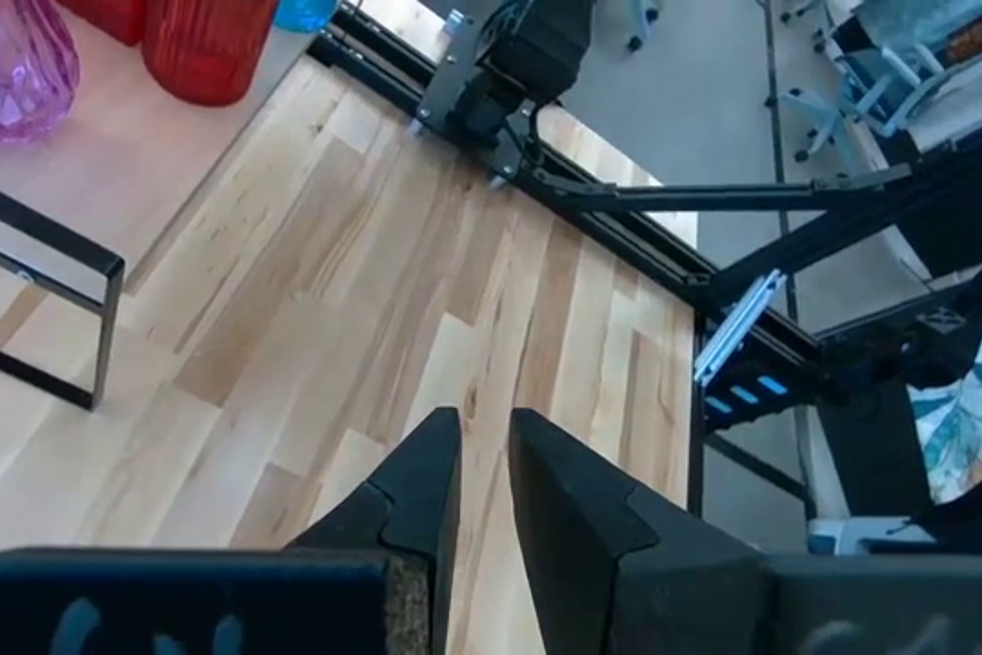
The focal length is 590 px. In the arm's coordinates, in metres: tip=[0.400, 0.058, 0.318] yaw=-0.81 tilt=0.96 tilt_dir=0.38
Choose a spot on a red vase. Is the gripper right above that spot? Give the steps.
Red vase: at (206, 35)
Going straight down, the gripper lands at: (211, 596)
Error right in the picture ~ -0.077 m
Error up in the picture ~ 0.239 m
Picture right, in the arm's axes = (cos(yaw), sin(yaw)) = (cos(-0.81), sin(-0.81)) = (0.689, -0.724)
Picture up, in the arm's axes = (-sin(yaw), cos(yaw)) = (0.724, 0.689)
Move = error right * picture right + error up * picture up = -0.077 * (0.689, -0.724) + 0.239 * (0.724, 0.689) = (0.120, 0.220) m
New position = tip + move = (0.400, 0.058) + (0.120, 0.220) = (0.520, 0.278) m
Length of the move = sqrt(0.120**2 + 0.220**2) = 0.251 m
Lined up (within 0.02 m)? 0.251 >= 0.02, so no
